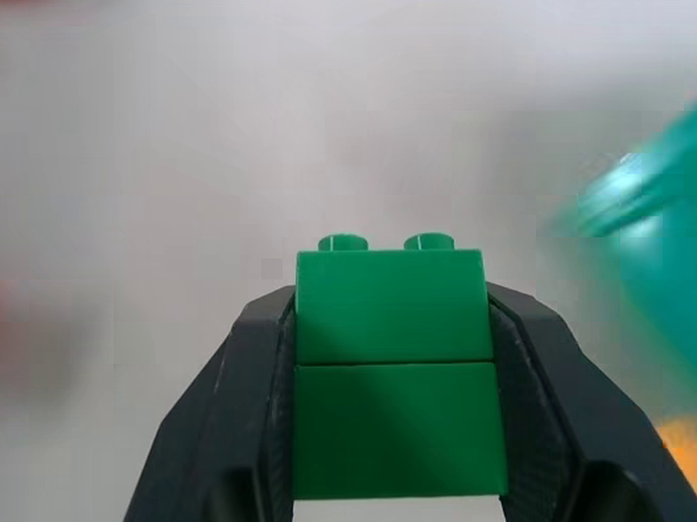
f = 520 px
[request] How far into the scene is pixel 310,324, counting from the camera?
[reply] 8.4 cm
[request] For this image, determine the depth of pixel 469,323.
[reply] 8.4 cm
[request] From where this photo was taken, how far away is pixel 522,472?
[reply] 7.0 cm
